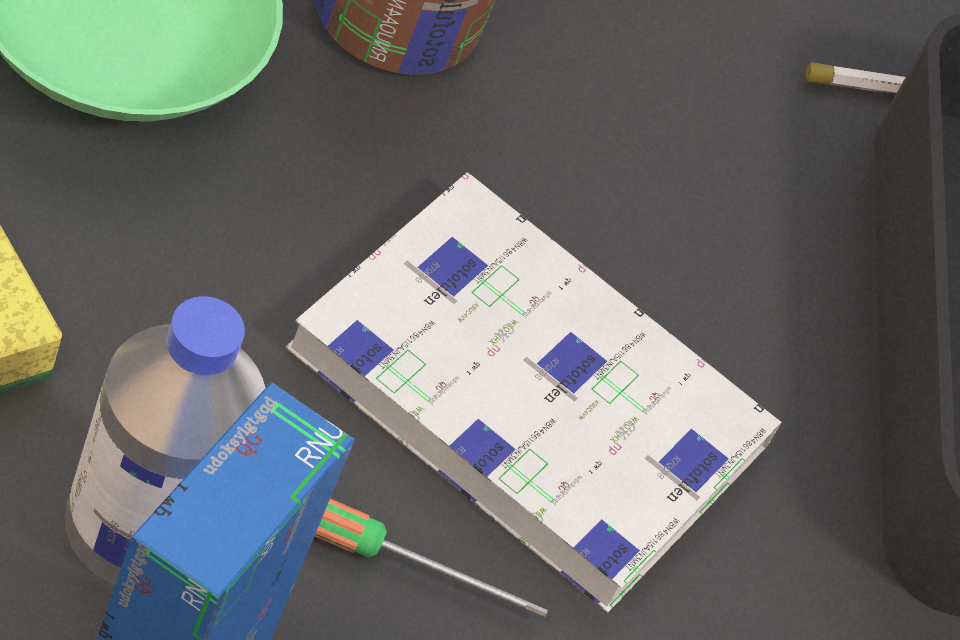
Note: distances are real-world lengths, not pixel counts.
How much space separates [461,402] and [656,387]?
9.8 cm

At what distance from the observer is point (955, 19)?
5.404 ft

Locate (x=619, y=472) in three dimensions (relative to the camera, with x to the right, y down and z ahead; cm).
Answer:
(6.4, 7.0, 149.2)

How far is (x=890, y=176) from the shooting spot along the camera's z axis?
1647mm

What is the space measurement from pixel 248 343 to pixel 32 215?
0.119 meters

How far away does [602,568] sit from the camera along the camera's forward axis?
1.458m

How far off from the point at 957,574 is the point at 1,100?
505mm

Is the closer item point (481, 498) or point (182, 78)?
point (481, 498)

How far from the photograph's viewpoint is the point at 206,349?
51.50 inches

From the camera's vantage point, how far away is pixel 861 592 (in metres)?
1.517

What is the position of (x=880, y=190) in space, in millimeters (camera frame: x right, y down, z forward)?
(205, -66, 1659)

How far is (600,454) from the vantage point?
4.905ft

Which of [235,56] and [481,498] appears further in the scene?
[235,56]

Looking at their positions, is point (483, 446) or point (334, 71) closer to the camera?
point (483, 446)

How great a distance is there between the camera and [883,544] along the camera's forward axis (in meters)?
1.536

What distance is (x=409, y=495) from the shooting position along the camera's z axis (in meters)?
1.481

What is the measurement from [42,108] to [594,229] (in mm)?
276
